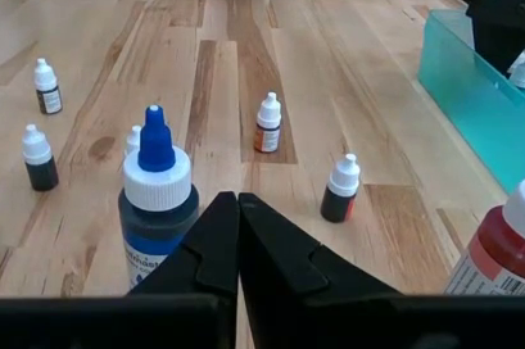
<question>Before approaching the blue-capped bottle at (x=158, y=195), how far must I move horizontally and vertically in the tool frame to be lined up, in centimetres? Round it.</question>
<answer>3 centimetres to the left and 2 centimetres down</answer>
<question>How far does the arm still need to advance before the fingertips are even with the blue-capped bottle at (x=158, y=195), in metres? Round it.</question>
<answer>0.05 metres</answer>
